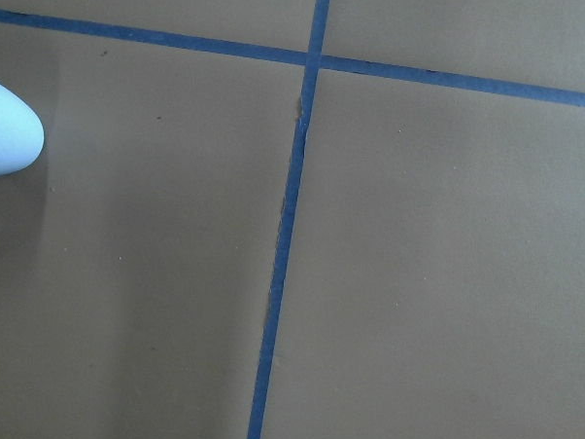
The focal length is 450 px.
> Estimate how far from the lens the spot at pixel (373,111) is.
33.9cm
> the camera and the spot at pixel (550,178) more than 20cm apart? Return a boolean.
True
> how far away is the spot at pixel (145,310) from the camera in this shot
34.8cm
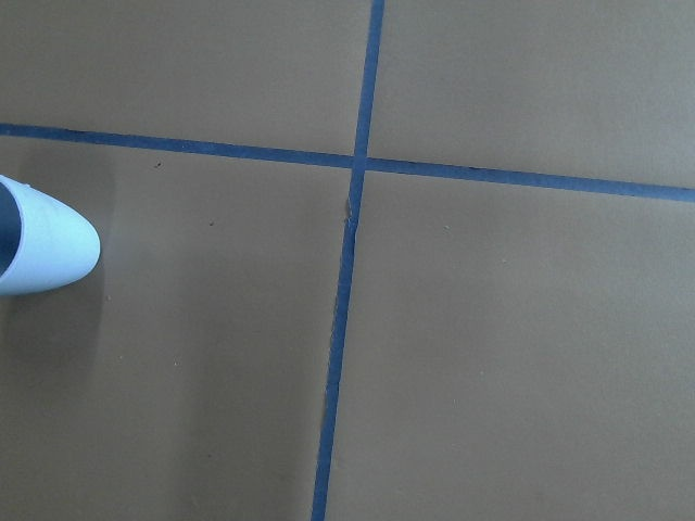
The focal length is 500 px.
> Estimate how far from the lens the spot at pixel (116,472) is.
38.4cm
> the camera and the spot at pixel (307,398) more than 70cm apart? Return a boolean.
False
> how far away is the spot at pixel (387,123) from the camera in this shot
39.4cm
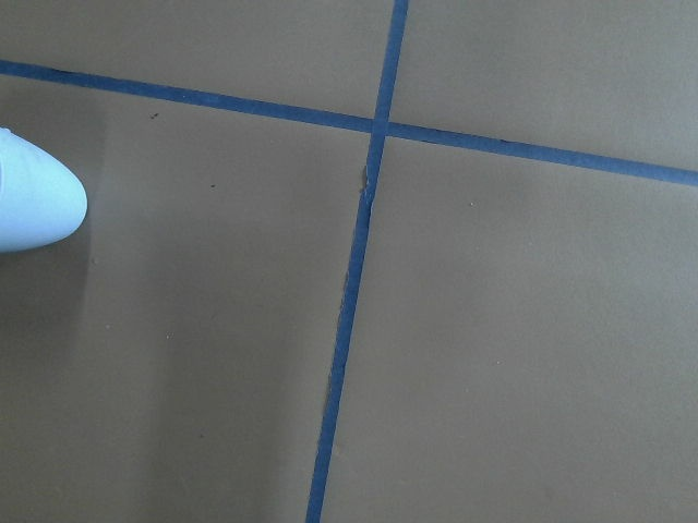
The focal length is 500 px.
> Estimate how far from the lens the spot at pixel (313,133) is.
35.7cm
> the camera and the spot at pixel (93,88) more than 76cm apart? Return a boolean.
False
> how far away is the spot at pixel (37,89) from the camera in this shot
36.0cm
